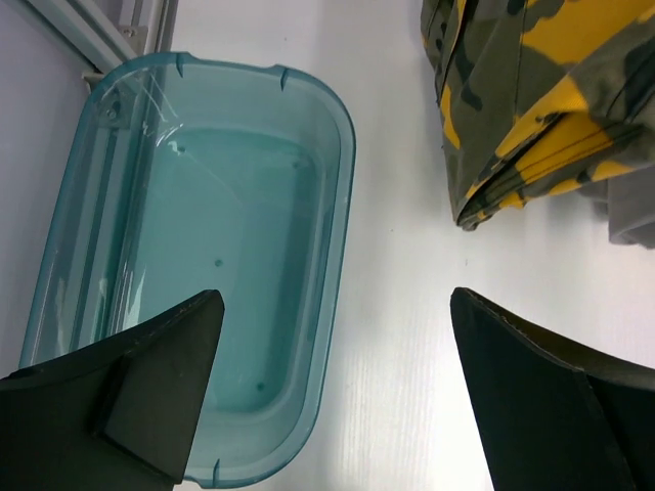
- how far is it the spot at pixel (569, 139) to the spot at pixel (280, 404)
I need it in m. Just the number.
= 0.335
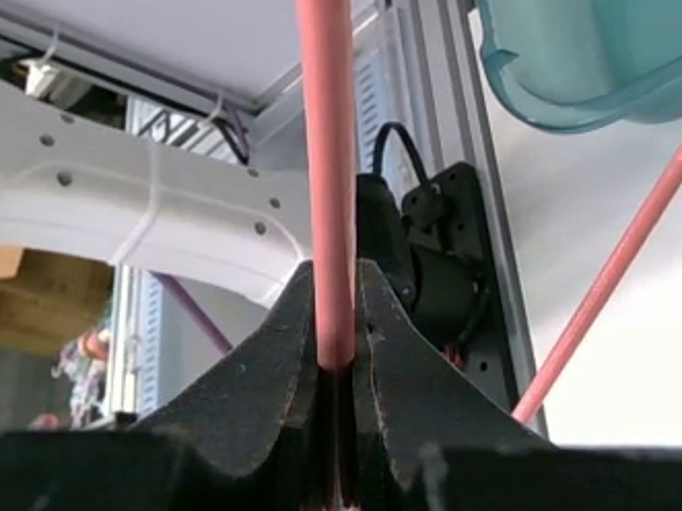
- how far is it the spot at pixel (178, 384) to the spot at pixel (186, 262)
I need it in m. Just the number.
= 0.454
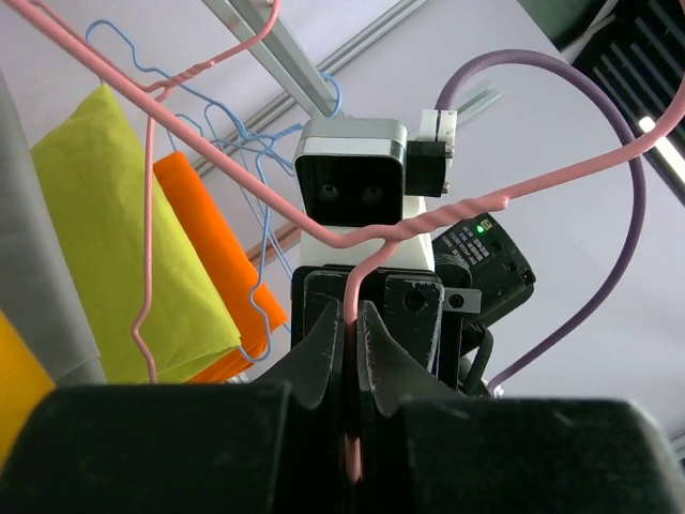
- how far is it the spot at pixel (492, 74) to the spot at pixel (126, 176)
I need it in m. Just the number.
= 0.753
